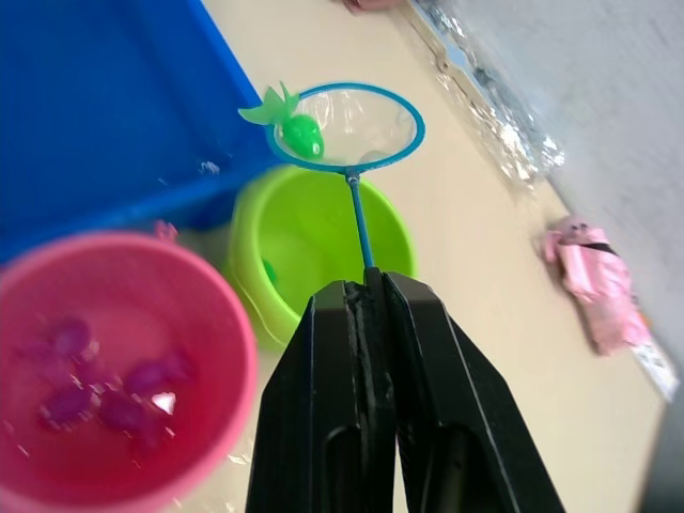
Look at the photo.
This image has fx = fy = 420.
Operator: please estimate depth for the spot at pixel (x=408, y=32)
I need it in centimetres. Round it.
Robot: approximately 55 centimetres
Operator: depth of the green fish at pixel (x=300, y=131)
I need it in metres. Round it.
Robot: approximately 0.19 metres
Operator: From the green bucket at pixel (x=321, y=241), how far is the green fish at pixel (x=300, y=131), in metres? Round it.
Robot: approximately 0.10 metres
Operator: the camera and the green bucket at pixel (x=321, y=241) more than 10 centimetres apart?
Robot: yep
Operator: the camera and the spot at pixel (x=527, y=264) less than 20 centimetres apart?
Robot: nope
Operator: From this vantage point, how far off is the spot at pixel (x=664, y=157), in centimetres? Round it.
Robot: approximately 51 centimetres
